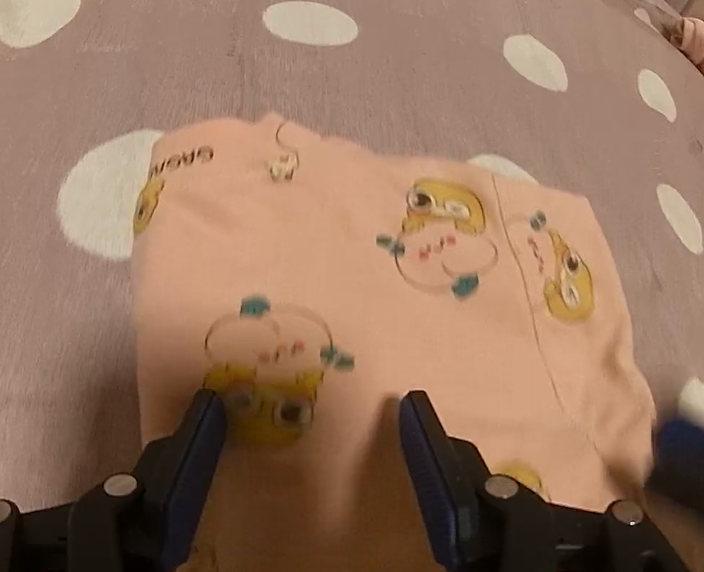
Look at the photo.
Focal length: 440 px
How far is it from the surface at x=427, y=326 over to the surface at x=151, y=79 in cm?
19.6
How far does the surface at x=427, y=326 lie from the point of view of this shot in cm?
14.4
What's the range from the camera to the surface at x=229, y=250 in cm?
13.7
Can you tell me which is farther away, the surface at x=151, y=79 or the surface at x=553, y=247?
surface at x=151, y=79
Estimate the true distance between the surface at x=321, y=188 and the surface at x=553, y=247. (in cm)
9.5
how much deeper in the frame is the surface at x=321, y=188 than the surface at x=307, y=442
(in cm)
3.9
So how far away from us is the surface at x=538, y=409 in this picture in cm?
14.0
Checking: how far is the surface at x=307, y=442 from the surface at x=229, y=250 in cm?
6.4
